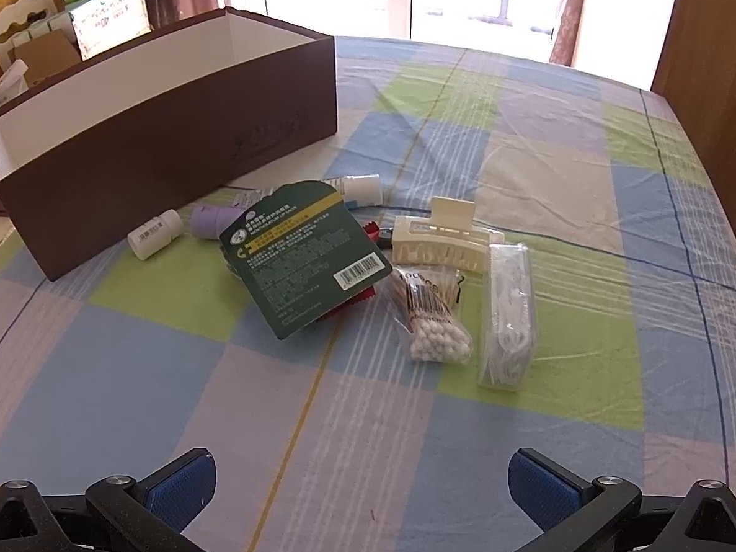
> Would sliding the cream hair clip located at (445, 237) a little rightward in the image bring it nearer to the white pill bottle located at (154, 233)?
No.
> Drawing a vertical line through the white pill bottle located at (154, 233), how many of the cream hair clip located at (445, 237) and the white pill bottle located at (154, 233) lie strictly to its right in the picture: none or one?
One.
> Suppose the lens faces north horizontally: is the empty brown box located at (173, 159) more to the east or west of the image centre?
West.
